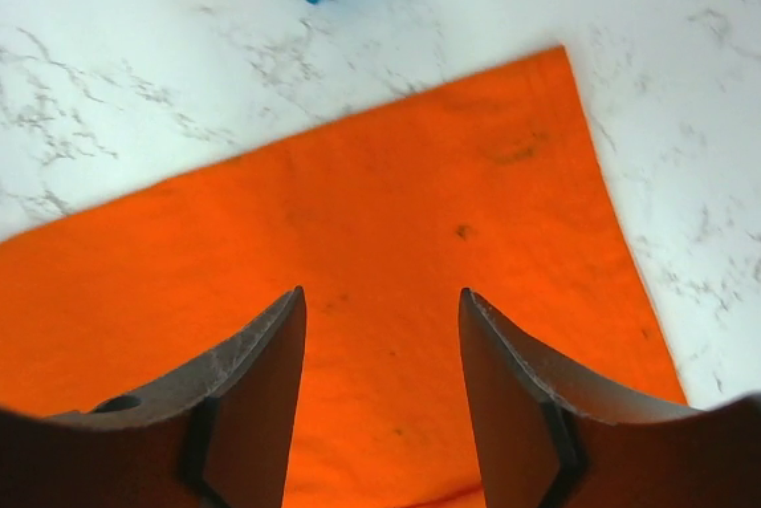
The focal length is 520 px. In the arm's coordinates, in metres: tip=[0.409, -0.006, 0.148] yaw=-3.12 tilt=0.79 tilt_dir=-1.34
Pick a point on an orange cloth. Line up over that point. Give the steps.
Orange cloth: pixel (438, 191)
Spot straight below the gripper: (433, 246)
Gap right in the picture ≈ 0.003 m
Gap up in the picture ≈ 0.029 m
Picture right, in the arm's axes = (cos(yaw), sin(yaw)) = (cos(-3.12), sin(-3.12)) = (-1.000, -0.022)
Picture up, in the arm's axes = (-sin(yaw), cos(yaw)) = (0.022, -1.000)
Move = gap right · picture right + gap up · picture up = 0.003 · (-1.000, -0.022) + 0.029 · (0.022, -1.000) = (-0.002, -0.029) m
New position = tip + move = (0.409, -0.006) + (-0.002, -0.029) = (0.407, -0.035) m
Length of the move = √((-0.002)² + (-0.029)²) = 0.029 m
Lined up to begin with (within 0.02 m)? 0.029 ≥ 0.02, so no
